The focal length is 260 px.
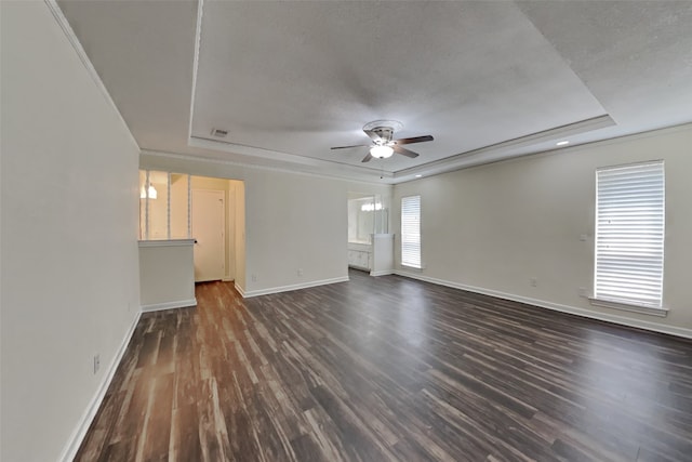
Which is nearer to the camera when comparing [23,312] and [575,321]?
[23,312]

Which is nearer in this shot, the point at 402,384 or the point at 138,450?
the point at 138,450

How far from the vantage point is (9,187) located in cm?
106

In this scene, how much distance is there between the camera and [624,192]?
349 centimetres

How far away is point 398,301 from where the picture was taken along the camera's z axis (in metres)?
4.59

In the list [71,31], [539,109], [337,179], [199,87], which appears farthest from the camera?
[337,179]

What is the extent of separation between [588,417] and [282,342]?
2.67 metres

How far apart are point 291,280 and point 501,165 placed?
4.51 metres

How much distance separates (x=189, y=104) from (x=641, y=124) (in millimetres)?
4912

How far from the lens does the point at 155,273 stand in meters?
4.07

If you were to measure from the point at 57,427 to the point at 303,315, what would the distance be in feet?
8.70

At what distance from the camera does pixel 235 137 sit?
12.5ft

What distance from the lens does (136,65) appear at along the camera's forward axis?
188 cm

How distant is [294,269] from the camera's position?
5.40 m

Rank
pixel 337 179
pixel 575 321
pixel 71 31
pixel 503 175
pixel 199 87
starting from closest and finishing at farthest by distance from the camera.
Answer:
1. pixel 71 31
2. pixel 199 87
3. pixel 575 321
4. pixel 503 175
5. pixel 337 179

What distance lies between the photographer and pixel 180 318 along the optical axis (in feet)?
12.3

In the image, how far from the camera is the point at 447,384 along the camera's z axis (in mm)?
2203

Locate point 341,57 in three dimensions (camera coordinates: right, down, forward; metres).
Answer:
(-0.04, -1.34, 2.04)

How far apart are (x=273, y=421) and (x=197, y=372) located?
104cm

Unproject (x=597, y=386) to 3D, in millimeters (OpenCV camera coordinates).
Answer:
(2062, 1277, 2168)

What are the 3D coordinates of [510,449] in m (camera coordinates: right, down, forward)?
(0.97, 1.28, 1.55)

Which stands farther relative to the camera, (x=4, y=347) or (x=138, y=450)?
(x=138, y=450)

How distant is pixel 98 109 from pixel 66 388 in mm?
1996
